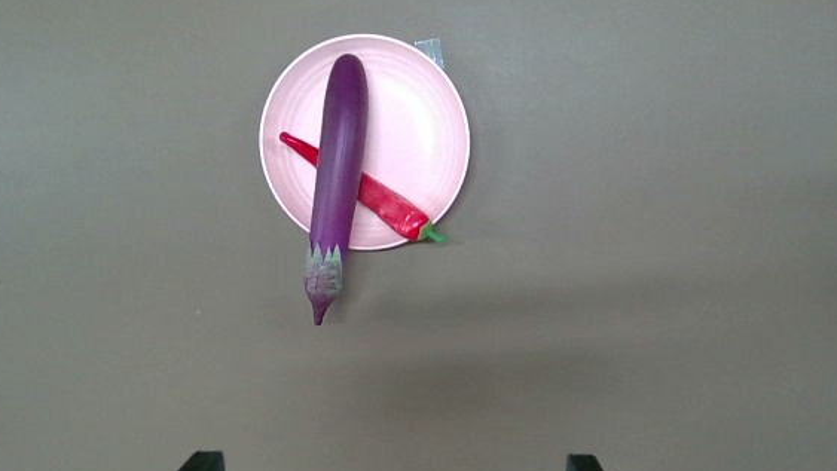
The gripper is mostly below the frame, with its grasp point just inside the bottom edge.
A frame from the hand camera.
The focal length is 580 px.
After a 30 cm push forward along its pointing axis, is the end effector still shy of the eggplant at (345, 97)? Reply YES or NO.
YES.
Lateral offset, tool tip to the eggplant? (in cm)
Left by 6.8 cm.
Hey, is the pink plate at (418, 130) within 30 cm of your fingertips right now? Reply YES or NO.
NO.
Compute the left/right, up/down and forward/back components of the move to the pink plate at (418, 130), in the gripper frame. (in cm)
Left by 0.5 cm / up by 14.1 cm / forward by 39.6 cm.
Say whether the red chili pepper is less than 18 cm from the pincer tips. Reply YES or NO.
NO.
